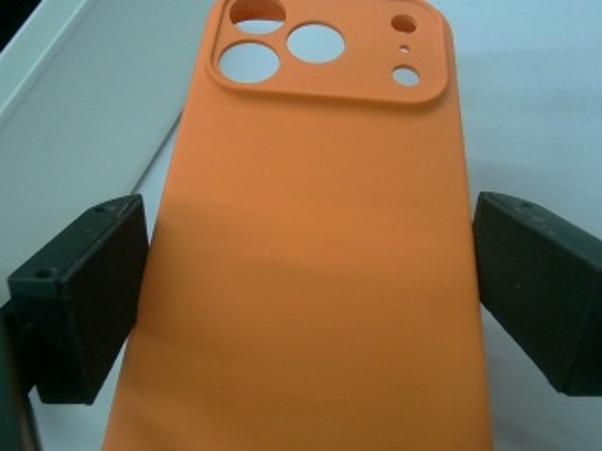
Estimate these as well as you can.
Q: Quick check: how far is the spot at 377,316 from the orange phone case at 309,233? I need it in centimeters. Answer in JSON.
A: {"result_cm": 2.2}
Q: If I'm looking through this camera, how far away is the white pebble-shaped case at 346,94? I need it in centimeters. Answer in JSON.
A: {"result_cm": null}
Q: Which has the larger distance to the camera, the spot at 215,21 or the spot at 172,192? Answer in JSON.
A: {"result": "spot at 215,21"}
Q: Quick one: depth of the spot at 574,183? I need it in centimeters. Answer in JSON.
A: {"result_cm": 14.6}
